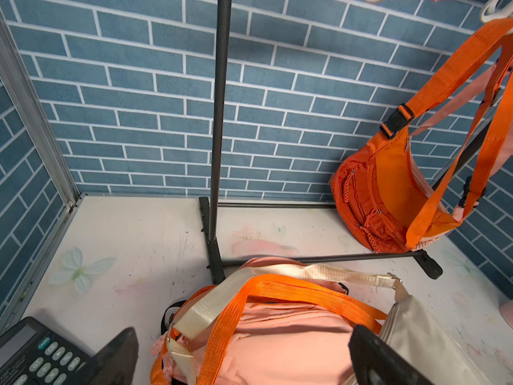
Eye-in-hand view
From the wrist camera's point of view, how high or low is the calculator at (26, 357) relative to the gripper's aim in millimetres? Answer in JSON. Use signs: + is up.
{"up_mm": -234}
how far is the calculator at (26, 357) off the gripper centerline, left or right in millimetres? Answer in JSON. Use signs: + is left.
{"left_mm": 315}
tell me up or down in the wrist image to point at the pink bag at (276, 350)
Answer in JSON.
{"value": "down"}
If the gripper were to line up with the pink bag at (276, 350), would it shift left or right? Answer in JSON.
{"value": "right"}
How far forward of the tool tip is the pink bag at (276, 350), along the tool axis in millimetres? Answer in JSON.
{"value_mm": 100}
